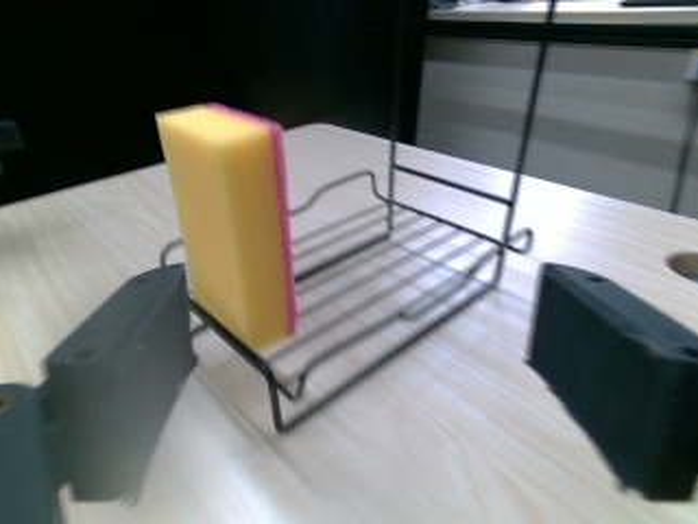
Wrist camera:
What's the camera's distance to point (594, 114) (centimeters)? 129.3cm.
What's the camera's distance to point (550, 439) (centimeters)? 23.3cm.
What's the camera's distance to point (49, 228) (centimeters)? 45.0cm.
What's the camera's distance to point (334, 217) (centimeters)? 44.7cm.
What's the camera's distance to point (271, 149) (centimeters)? 19.3cm.
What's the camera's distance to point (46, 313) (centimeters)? 32.7cm.
